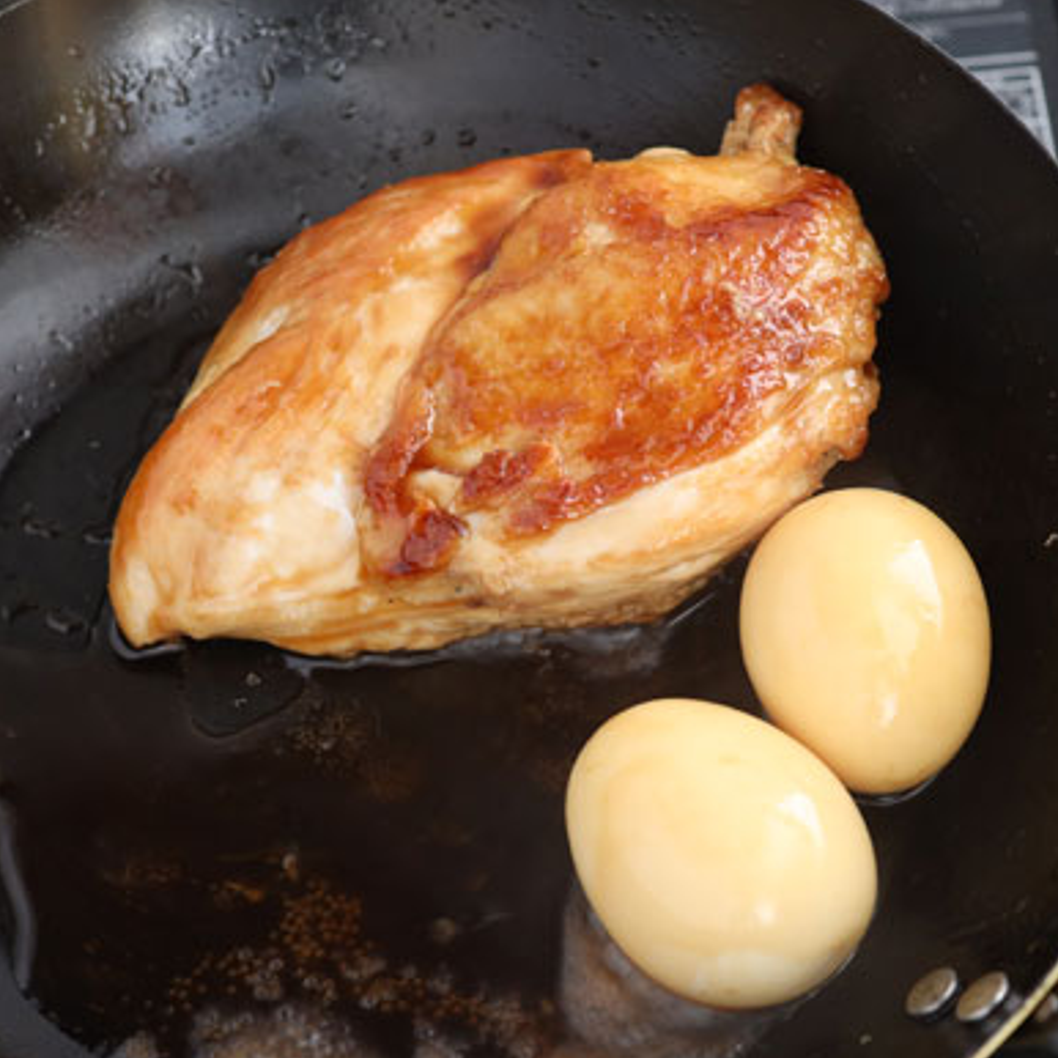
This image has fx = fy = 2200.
The camera sees the glazed chicken breast at a depth of three hundred eighty-five millimetres.
The real-world width of the peeled egg seen at (719,853) is close to forty-three millimetres.
Measured along its longest side, the glazed chicken breast is about one hundred forty-seven millimetres.
The span of the glazed chicken breast from edge to edge is eighty-six millimetres.
